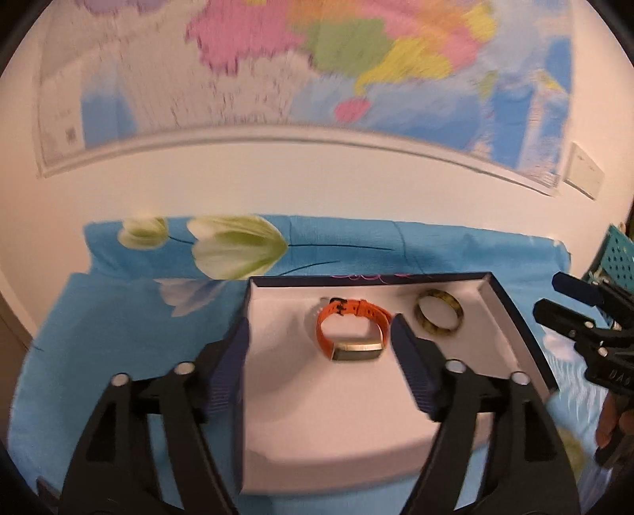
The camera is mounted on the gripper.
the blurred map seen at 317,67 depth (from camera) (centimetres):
19.0
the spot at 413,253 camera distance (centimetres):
30.4
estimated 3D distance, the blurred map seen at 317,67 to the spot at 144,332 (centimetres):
31.2
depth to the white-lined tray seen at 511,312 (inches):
8.6
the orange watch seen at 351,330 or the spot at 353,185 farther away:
spot at 353,185
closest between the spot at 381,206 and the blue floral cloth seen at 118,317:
blue floral cloth seen at 118,317
